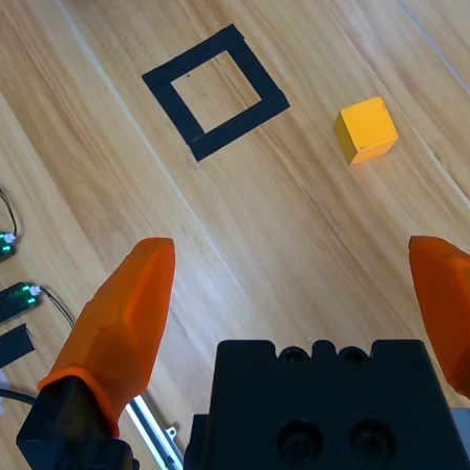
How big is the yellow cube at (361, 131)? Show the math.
Real size: about 4.7 cm
Edge pixels: (339, 140), (391, 120)
Apparent size = sqrt((391 - 339)^2 + (140 - 120)^2) = 56 px
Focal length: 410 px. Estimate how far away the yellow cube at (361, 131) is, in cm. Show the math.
Depth = focal length * real size / apparent size = 410 * 4.7 / 56 = 34.4 cm
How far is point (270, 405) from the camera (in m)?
0.07
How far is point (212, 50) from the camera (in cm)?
39.2
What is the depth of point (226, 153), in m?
0.38
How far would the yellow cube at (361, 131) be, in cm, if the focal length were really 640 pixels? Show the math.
Depth = focal length * real size / apparent size = 640 * 4.7 / 56 = 53.7 cm
